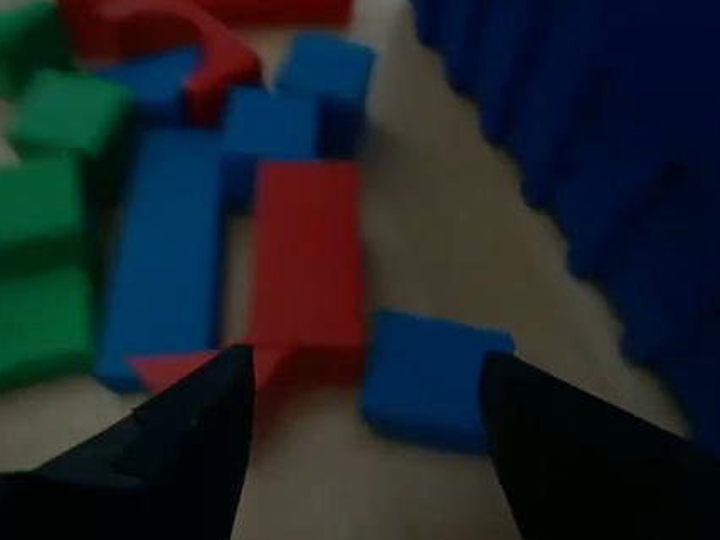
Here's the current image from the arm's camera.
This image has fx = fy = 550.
Measured from the camera, the red block at (307, 251) is 0.151 m away.
In this photo, of the spot at pixel (609, 152) and the spot at pixel (197, 39), the one closer to the camera is the spot at pixel (609, 152).
The spot at pixel (365, 27) sits 0.251 m from the camera.
The estimated depth of the spot at pixel (4, 438) from the camera is 0.140 m.
distance from the spot at pixel (197, 39) to the red block at (307, 251) is roughly 0.101 m
From the spot at pixel (4, 438) to the spot at pixel (365, 27) it is 0.216 m.
